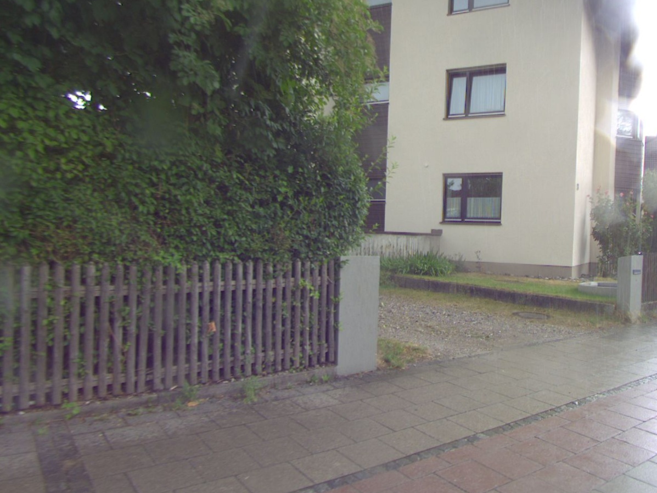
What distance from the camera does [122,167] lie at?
4.34m

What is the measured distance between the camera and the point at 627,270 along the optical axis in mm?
9058

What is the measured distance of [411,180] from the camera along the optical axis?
1613 cm

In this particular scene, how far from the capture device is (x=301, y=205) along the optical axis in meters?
5.29

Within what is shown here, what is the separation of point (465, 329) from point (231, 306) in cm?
425

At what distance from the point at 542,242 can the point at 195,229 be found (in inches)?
454

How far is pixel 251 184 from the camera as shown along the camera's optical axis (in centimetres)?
515

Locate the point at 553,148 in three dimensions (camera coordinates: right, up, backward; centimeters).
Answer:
(598, 251, -1386)

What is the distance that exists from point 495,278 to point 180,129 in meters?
9.29

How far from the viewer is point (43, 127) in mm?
4038

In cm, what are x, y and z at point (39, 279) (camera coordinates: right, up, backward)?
(-200, -22, -409)

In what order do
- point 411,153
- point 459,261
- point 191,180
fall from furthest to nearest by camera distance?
point 411,153, point 459,261, point 191,180

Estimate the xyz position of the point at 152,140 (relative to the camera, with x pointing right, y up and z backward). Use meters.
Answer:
(-1.38, 0.81, -4.54)

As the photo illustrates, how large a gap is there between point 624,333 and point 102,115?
24.6ft

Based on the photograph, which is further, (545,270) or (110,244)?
(545,270)

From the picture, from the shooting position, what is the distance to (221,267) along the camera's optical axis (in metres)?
4.78

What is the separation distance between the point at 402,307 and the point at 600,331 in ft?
11.1

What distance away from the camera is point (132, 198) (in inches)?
175

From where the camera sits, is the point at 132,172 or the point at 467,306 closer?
the point at 132,172

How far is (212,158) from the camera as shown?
4.86 meters

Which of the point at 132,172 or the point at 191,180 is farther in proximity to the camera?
the point at 191,180

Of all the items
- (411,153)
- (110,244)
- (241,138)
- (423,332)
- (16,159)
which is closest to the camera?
(16,159)

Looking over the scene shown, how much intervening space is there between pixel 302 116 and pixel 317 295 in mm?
2013
